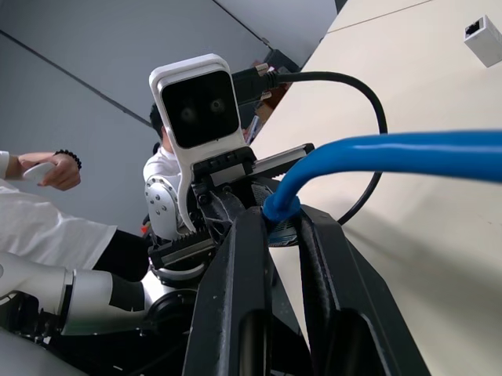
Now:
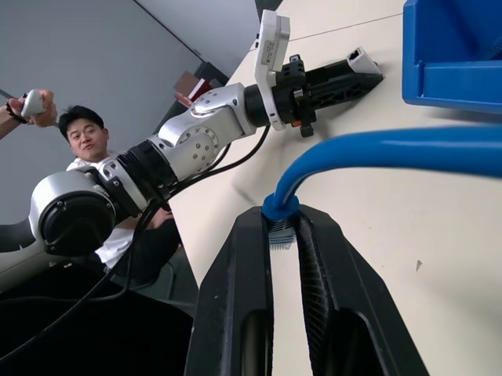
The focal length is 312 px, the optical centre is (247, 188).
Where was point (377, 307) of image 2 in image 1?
on the gripper
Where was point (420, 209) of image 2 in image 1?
out of view
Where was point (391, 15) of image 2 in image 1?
out of view
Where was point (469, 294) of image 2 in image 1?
out of view
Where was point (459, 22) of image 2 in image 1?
out of view
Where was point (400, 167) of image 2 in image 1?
on the gripper
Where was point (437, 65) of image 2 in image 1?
out of view
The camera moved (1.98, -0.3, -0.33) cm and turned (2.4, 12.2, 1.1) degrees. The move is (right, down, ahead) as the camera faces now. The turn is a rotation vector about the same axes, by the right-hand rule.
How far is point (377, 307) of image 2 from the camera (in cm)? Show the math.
In image 1: it moves with the camera, so can't triangulate
Depth ≈ 6.1 cm
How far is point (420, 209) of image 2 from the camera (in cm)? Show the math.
In image 1: out of view, so can't triangulate
Depth ≈ 20.8 cm
